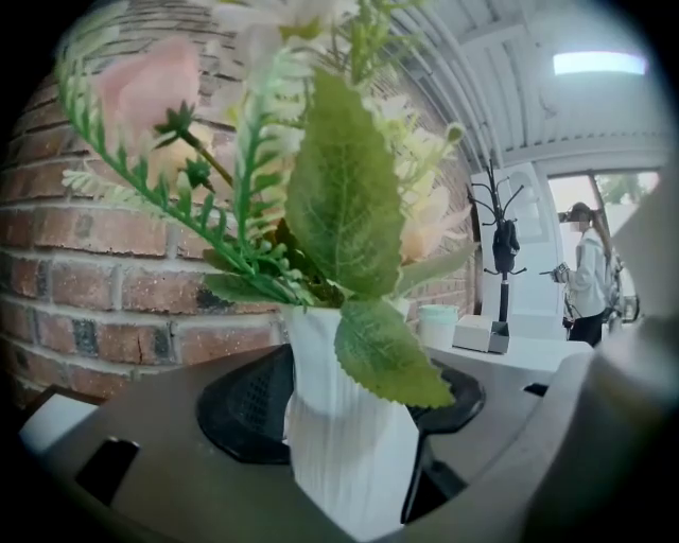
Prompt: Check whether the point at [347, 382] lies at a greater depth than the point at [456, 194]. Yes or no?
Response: No

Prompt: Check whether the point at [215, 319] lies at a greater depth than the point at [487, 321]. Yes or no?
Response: No

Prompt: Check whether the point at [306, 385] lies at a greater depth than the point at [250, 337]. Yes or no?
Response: No

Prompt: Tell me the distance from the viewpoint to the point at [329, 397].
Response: About 7 cm from the camera.

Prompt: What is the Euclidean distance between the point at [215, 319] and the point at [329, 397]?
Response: roughly 15 cm

